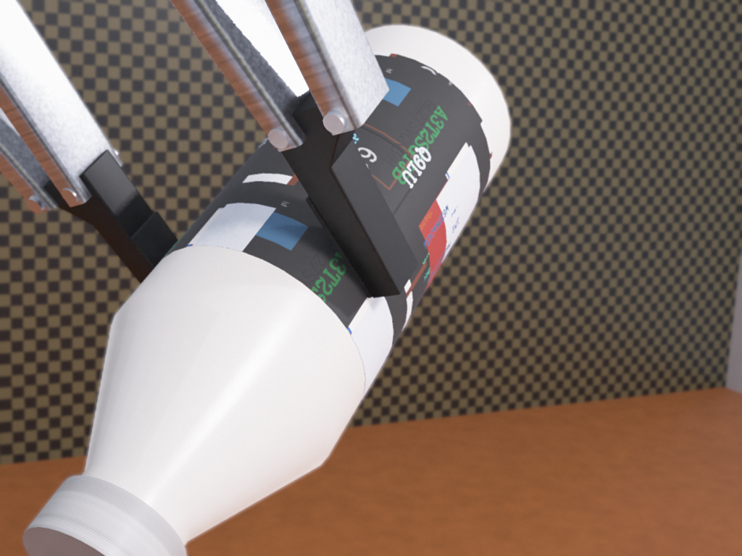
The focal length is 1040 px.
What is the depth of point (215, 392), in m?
0.21
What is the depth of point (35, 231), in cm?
282.0
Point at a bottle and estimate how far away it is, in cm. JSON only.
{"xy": [271, 320], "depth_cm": 22.0}
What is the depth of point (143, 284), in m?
0.23
